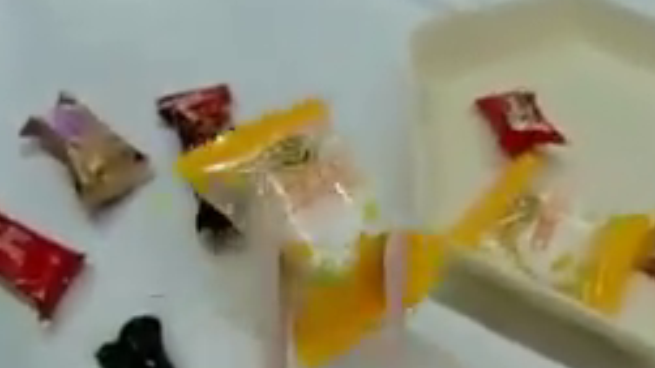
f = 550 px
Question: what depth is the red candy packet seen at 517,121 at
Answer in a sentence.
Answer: The red candy packet seen at 517,121 sits about 9.1 in away.

